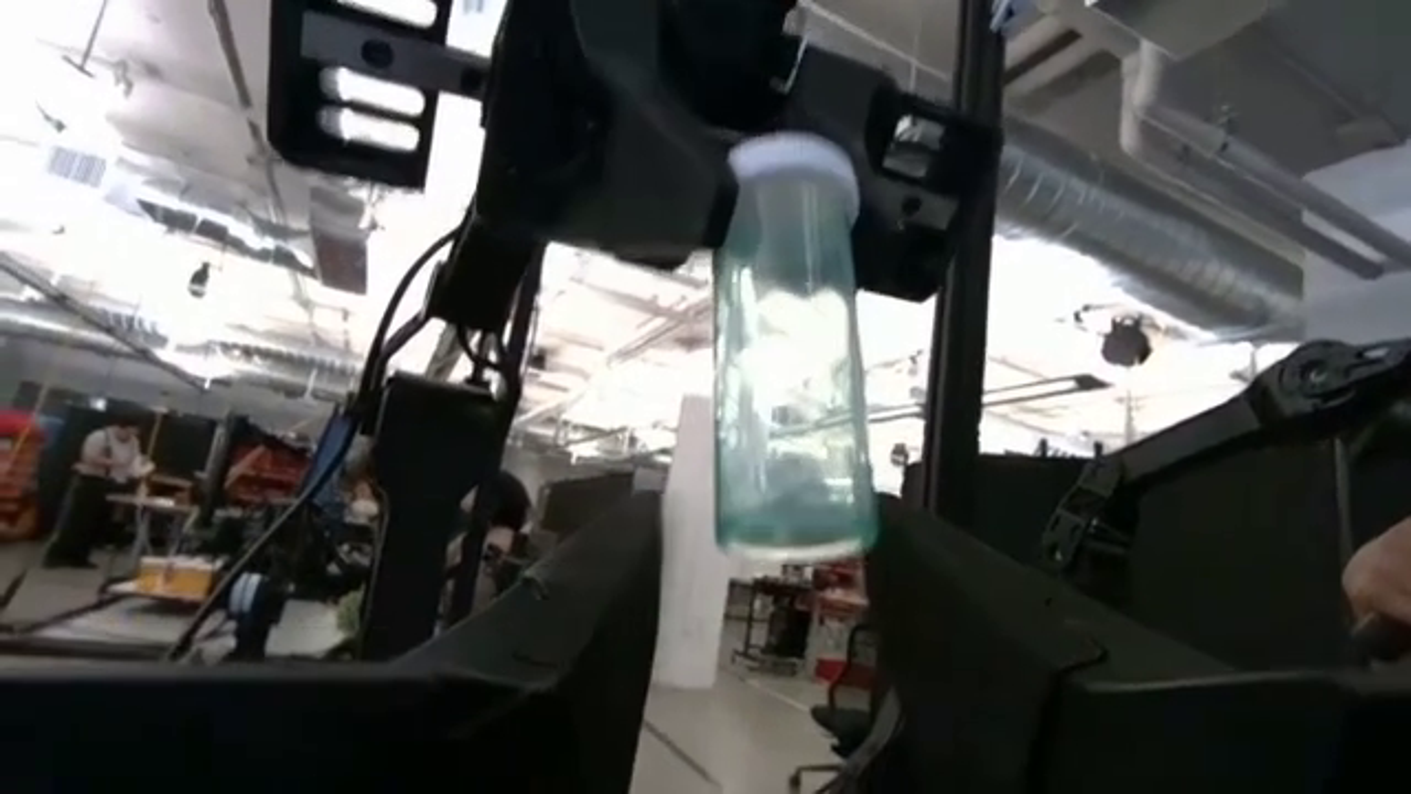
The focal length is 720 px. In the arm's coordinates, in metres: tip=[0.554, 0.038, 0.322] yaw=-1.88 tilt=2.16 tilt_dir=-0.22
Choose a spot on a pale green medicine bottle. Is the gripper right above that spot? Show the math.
Pale green medicine bottle: pixel (792, 376)
Going straight down, the gripper lands at: (776, 527)
Error right in the image: about 0.000 m
Error up in the image: about -0.003 m
Image right, in the arm's axes = (cos(yaw), sin(yaw)) = (cos(-1.88), sin(-1.88)) = (-0.304, -0.953)
Image up, in the arm's axes = (-sin(yaw), cos(yaw)) = (0.953, -0.304)
Move = error right * image right + error up * image up = 0.000 * (-0.304, -0.953) + (-0.003) * (0.953, -0.304) = (-0.003, 0.001) m
Goal = tip + move = (0.554, 0.038) + (-0.003, 0.001) = (0.551, 0.039) m
Distance to move = sqrt((-0.003)^2 + 0.001^2) = 0.003 m
Lined up (within 0.02 m)? 0.003 < 0.02, so yes
